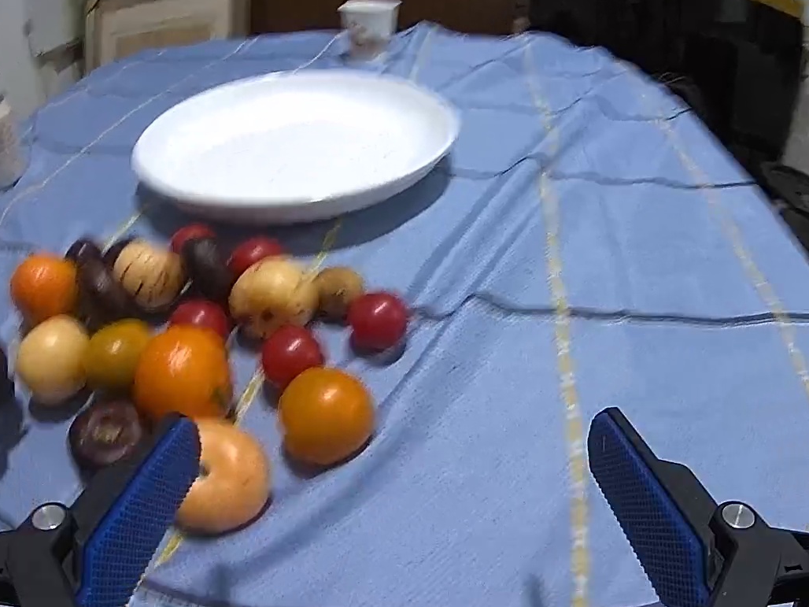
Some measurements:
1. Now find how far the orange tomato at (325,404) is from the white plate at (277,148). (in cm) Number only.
27.7
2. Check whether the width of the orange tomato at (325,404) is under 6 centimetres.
yep
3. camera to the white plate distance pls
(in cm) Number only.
39.0
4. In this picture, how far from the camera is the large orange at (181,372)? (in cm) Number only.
17.3
